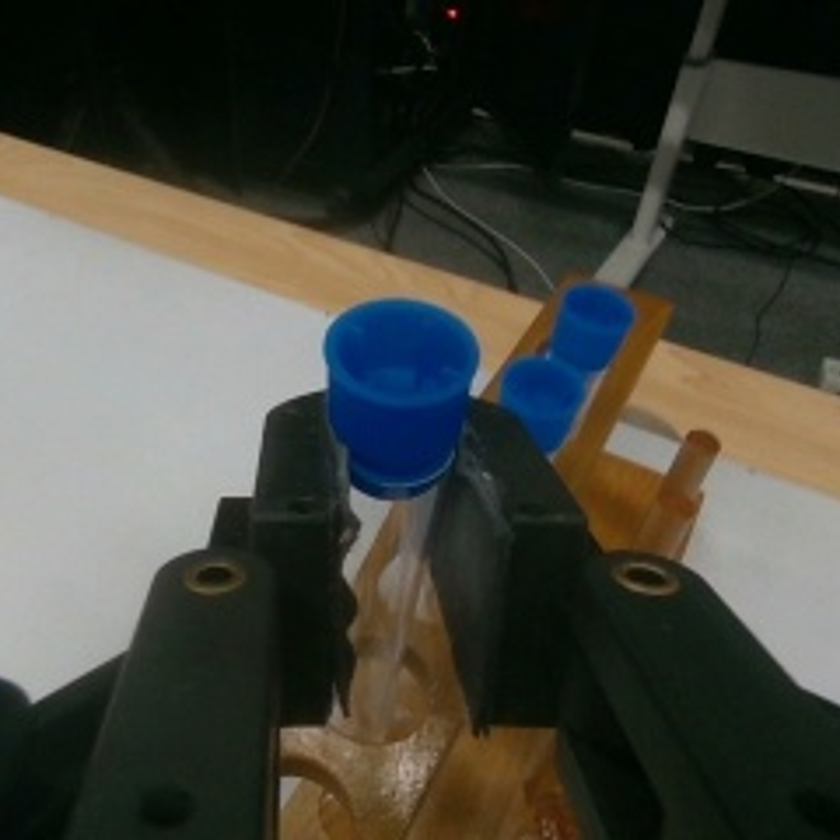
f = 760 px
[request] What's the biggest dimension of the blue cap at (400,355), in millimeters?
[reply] 20 millimeters
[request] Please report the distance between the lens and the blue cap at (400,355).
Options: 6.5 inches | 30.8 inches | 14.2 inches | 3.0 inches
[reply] 3.0 inches
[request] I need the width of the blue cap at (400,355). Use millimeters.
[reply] 13 millimeters
